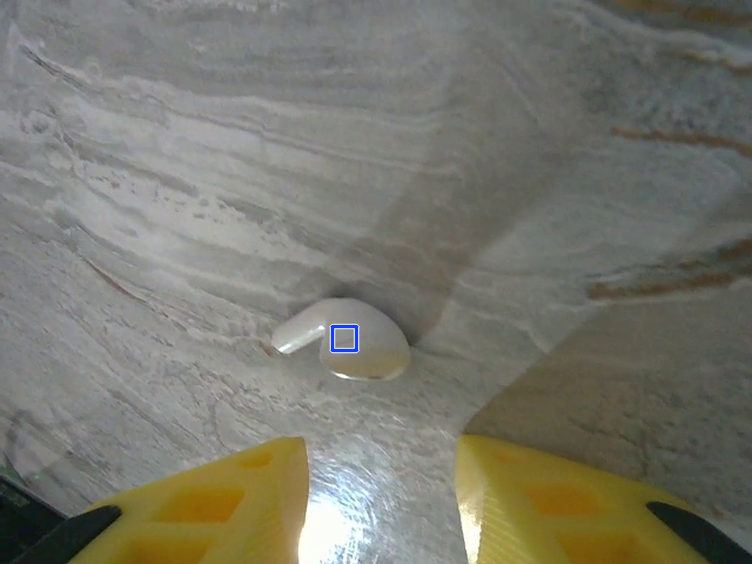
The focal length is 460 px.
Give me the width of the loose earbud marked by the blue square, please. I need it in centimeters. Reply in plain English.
I'd say 1.4 centimetres.

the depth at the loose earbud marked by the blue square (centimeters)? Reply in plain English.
8.4 centimetres.

